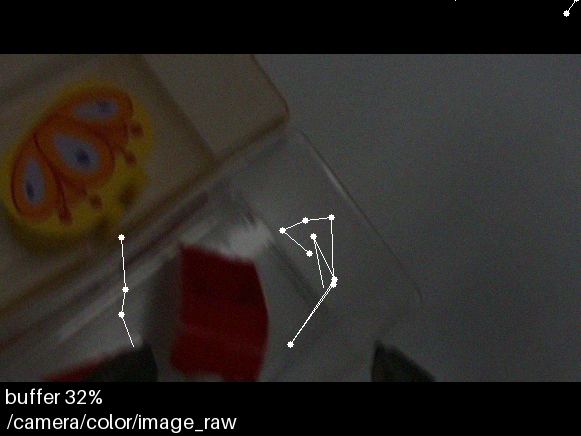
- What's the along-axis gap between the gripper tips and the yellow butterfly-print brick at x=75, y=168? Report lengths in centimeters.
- roughly 8.2 centimeters
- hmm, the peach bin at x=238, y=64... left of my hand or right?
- left
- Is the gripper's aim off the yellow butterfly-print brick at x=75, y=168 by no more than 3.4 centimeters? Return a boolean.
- false
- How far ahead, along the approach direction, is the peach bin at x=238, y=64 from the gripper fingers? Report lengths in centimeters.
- roughly 17.5 centimeters
